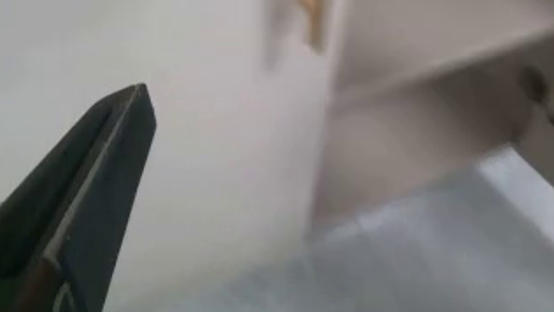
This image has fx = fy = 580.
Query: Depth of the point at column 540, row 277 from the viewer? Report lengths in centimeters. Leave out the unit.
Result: 91.4
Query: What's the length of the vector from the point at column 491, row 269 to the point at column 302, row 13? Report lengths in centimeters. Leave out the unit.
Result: 70.6
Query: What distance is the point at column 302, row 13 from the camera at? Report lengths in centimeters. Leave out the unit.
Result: 35.8
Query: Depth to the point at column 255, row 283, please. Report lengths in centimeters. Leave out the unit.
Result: 86.9
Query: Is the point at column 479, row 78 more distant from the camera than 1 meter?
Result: No
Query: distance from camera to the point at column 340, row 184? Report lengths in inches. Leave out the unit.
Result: 29.5
